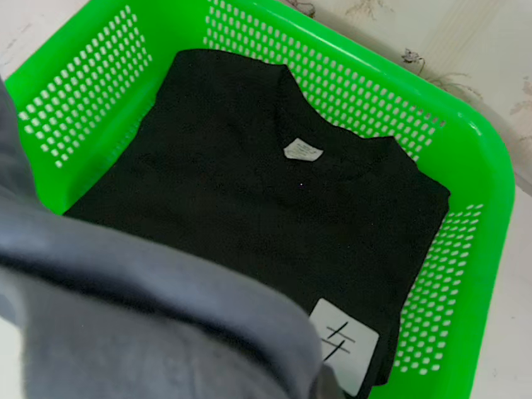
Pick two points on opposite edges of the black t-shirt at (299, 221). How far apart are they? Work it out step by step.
Physical size ≈ 27.8 cm
Edges: (144, 117), (408, 295)
Apparent size = sqrt((408 - 144)^2 + (295 - 117)^2) = 318 px
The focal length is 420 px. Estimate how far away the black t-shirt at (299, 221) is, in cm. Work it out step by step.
Depth = focal length * physical size / apparent size = 420 * 27.8 / 318 = 36.7 cm
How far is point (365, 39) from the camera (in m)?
0.510
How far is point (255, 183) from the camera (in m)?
0.387
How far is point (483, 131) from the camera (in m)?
0.356
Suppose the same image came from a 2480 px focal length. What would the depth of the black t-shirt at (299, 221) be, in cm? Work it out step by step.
Depth = focal length * physical size / apparent size = 2480 * 27.8 / 318 = 216.8 cm
